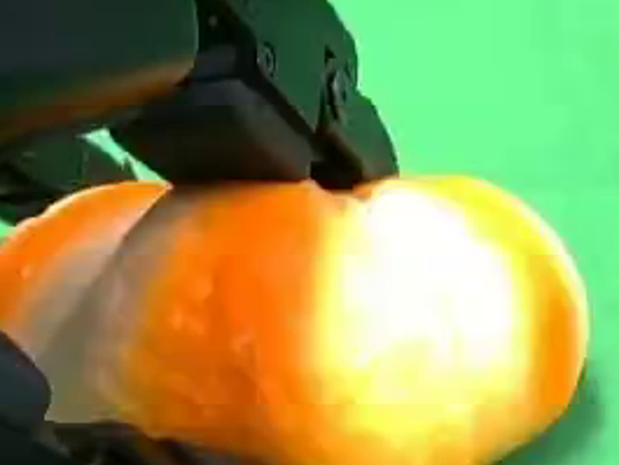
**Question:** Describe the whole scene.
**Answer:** A dark mechanical gripper is up against a large, rounded orange object with a bright yellow-white glare on its right part and a greyish band towards the left. The background is plain bright green. The image is slightly blurry and overexposed.

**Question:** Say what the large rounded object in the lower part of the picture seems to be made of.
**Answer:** Its smooth, shiny surface could be plastic or a glazed food such as bread, but the glare makes it hard to tell.

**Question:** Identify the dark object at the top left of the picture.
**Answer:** It is part of a robotic gripper, with visible screws or pivots.

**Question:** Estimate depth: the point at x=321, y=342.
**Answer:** Close to 115 millimetres.

